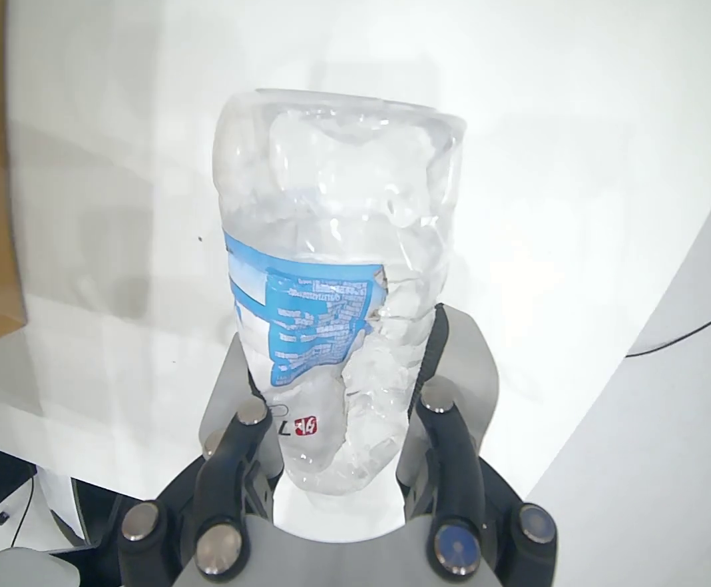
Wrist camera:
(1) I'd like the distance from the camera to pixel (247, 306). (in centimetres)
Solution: 8.2
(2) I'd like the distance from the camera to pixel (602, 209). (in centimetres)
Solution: 18.4
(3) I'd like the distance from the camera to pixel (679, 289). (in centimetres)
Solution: 74.0
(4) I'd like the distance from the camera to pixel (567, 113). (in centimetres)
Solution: 17.2
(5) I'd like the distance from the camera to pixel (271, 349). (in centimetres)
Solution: 8.3
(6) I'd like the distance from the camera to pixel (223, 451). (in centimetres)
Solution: 7.3
